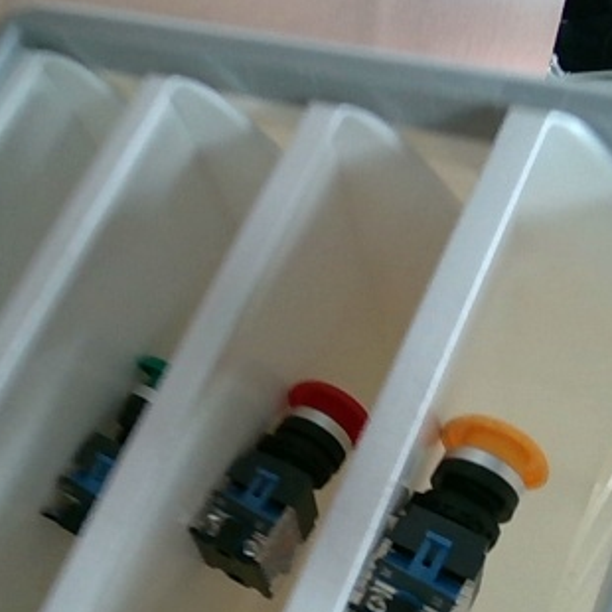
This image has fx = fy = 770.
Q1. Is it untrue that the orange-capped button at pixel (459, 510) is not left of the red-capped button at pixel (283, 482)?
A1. No.

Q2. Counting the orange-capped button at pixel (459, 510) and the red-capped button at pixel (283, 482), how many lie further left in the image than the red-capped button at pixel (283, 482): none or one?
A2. None.

